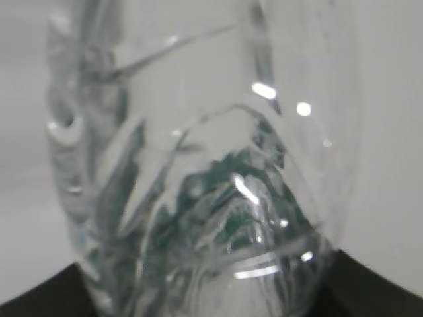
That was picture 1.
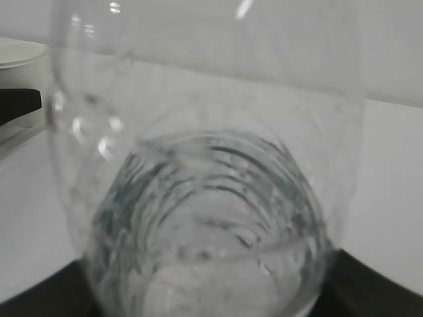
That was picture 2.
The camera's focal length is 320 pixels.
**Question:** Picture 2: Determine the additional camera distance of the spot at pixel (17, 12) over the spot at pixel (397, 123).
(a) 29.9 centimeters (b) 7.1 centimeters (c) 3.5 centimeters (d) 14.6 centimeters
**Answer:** (a)

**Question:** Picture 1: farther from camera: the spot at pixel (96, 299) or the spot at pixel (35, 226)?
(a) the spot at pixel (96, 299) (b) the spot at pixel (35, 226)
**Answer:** (b)

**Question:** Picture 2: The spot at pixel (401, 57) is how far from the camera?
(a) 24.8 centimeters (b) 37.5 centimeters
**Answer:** (b)

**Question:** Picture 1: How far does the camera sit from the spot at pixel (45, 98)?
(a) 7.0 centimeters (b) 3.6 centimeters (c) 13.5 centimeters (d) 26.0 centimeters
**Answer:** (d)

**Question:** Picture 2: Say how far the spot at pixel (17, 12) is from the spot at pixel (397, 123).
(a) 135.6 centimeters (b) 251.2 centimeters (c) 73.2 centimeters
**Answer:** (c)

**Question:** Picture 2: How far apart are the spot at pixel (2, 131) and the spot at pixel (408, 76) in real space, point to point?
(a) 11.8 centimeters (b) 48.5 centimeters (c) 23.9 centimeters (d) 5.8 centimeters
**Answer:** (b)

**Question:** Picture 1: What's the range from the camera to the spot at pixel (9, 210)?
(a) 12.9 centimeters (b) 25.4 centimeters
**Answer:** (b)

